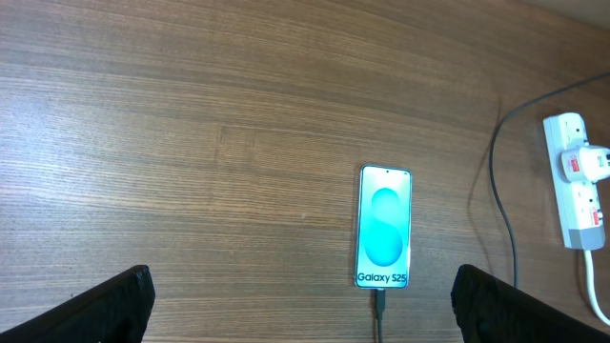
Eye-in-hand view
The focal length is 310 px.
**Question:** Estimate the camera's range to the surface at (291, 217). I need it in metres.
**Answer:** Depth: 0.354 metres.

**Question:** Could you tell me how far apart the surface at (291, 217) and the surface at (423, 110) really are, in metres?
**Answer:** That's roughly 0.236 metres.

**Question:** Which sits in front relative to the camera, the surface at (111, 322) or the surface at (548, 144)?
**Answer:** The surface at (111, 322).

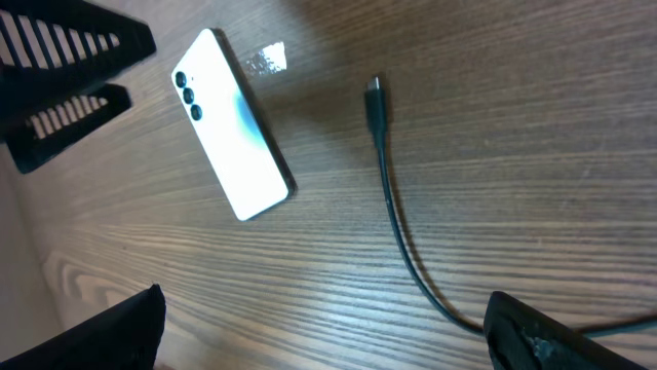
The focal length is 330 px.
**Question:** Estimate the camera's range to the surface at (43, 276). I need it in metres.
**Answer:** Depth: 0.746 metres.

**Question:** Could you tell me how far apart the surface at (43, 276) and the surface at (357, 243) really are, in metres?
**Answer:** That's roughly 0.854 metres.

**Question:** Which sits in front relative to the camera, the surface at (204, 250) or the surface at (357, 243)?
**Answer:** The surface at (357, 243).

